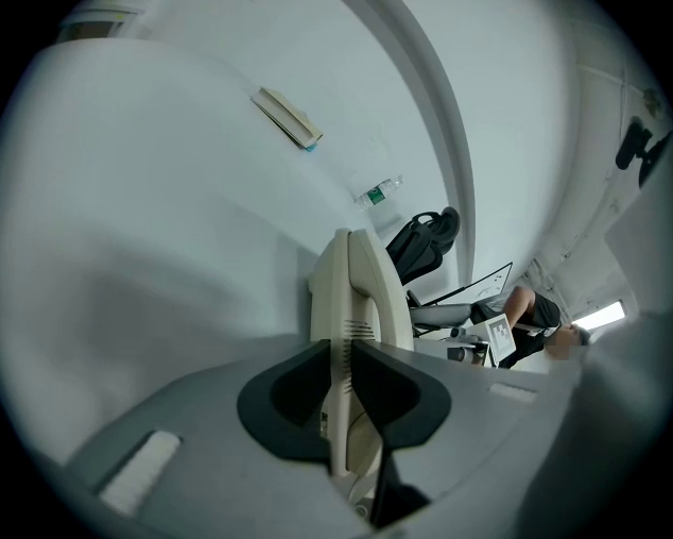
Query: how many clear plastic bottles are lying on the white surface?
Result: There is one clear plastic bottle on the surface.
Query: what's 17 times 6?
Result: 17 times 6 is 102.
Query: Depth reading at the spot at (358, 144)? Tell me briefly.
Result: Depth: 30.1 inches.
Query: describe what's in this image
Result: A fisheye wrist view shows black gripper jaws around a cream telephone on a white surface, with a plastic bottle, a book-like item, a black bag and a seated person nearby.
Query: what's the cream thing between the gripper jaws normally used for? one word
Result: Calling
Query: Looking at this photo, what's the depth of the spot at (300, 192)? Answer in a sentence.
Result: The camera is 11.3 inches from the spot at (300, 192).
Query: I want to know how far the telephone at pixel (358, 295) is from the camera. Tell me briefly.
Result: About 4.9 inches from the camera.
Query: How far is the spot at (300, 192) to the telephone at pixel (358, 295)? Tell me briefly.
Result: About 9.8 inches apart.
